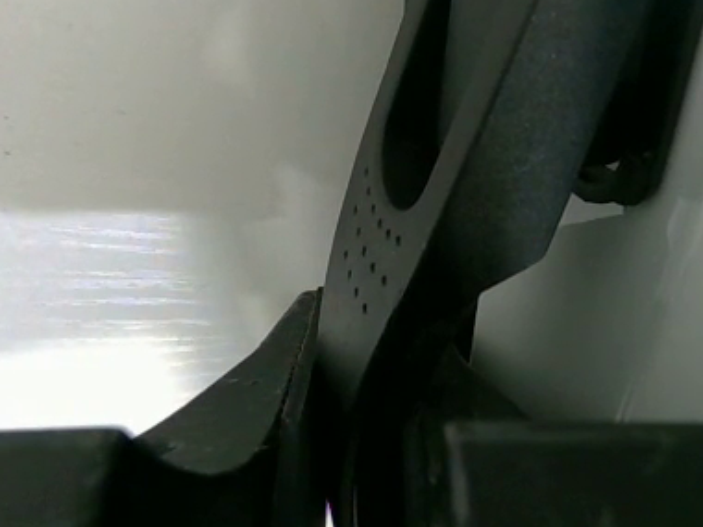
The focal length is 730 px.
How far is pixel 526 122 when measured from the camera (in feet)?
0.247

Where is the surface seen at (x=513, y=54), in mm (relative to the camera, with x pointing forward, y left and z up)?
(72, -16, 21)

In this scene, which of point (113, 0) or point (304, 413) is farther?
point (113, 0)

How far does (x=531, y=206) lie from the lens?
0.081 m

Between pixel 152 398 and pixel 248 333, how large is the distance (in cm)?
2.7

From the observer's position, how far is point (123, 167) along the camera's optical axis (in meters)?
0.138

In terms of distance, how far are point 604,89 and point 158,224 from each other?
0.099 m

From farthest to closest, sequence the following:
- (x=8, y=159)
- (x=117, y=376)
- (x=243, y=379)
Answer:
1. (x=117, y=376)
2. (x=8, y=159)
3. (x=243, y=379)

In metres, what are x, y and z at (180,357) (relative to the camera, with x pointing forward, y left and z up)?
(0.171, 0.039, -0.021)

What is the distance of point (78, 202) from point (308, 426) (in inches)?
2.81

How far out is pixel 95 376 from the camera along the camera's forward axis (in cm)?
16.6

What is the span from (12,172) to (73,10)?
0.032 m

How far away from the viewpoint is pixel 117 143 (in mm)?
134

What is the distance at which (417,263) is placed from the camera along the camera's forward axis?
3.34 inches

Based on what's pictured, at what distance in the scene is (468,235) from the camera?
0.083 meters

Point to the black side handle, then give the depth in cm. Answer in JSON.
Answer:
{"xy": [550, 93], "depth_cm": 7.4}

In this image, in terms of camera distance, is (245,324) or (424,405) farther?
(245,324)

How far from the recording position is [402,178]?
0.096 metres

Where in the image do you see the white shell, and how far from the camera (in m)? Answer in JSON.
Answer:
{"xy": [50, 21], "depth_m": 0.116}
